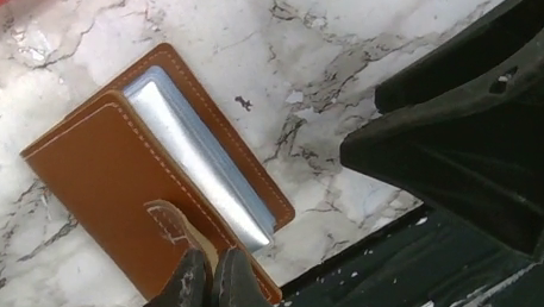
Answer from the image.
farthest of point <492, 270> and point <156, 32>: point <492, 270>
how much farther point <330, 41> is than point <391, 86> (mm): 36
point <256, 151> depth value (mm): 255
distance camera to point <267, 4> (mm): 251
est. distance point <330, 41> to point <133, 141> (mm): 122
